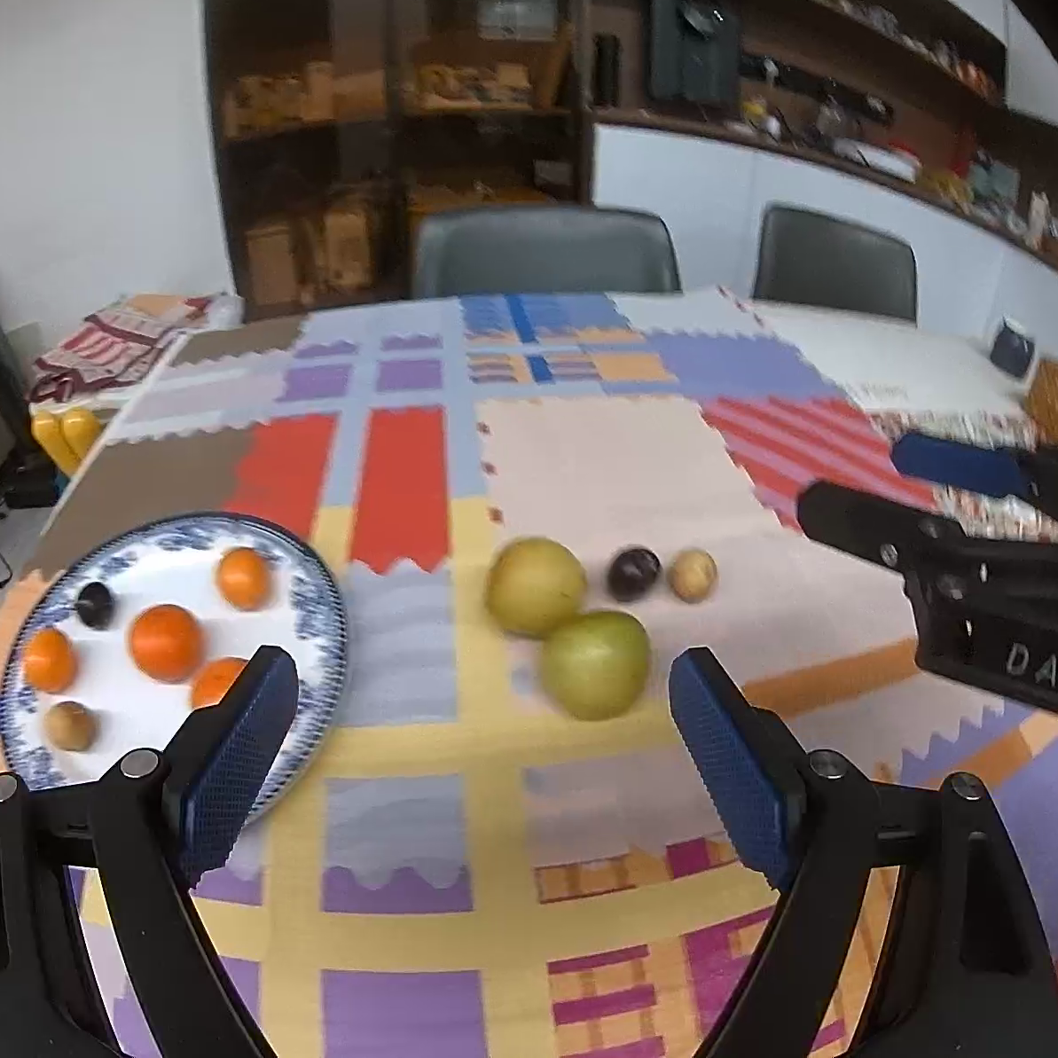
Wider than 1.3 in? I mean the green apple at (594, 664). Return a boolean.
true
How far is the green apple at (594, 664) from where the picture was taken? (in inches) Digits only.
8.3
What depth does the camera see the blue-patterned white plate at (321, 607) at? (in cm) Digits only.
26.8
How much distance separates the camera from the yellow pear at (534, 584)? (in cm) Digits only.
24.4
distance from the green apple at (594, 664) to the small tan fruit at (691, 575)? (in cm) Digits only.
9.1
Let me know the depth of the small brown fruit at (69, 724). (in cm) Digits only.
19.1
